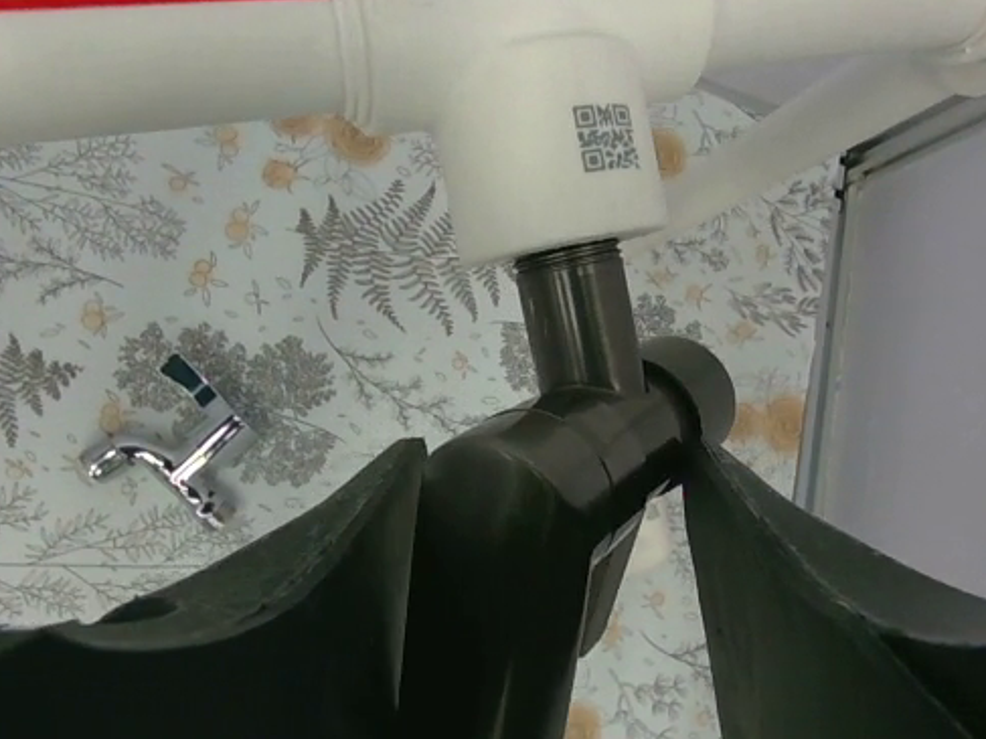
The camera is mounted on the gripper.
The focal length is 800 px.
1. Is the pipe at (45,47) to the gripper's left or to its right?
A: right
B: left
B: left
2. how far ahead of the gripper tips is the pipe at (45,47) along its axis
(Unit: metres)
0.017 m
